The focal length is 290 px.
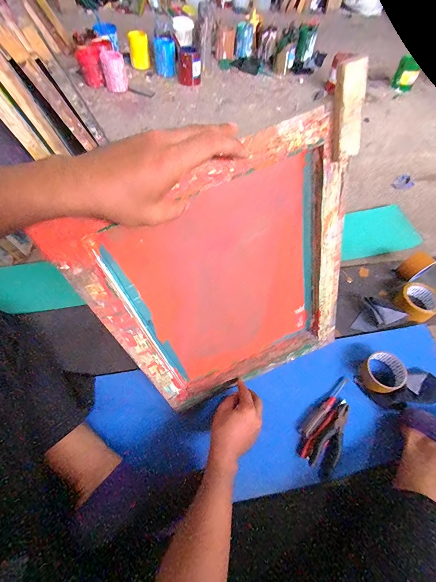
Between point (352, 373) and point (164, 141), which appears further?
point (352, 373)

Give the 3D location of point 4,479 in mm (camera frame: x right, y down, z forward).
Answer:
(-443, 391, 591)

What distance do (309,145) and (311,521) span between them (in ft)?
1.89

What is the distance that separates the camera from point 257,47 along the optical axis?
1.50 meters

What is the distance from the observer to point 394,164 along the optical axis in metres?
1.08

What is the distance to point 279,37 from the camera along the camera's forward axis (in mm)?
1417

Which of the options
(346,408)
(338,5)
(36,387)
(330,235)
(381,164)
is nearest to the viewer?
(330,235)

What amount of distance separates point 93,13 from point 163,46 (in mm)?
911

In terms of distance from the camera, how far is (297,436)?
584mm

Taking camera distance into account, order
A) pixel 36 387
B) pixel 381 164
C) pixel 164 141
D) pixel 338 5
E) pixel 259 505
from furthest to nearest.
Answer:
pixel 338 5, pixel 381 164, pixel 36 387, pixel 259 505, pixel 164 141

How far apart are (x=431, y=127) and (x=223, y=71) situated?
3.392 ft

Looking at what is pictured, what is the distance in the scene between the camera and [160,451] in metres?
0.54

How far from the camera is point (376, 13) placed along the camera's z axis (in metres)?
1.79

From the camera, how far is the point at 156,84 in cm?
142.6

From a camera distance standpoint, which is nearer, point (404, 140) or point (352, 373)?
point (352, 373)

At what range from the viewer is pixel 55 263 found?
0.32 meters

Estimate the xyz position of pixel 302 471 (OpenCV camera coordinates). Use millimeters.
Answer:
(159, 340, 538)

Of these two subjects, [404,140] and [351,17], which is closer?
[404,140]

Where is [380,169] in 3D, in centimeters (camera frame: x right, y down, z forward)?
(60.5, -45.3, 106.2)

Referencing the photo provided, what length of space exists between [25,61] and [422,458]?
1.17 m

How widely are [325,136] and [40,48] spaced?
0.78m

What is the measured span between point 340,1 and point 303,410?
7.964 ft

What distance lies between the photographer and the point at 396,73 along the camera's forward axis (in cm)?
130.5
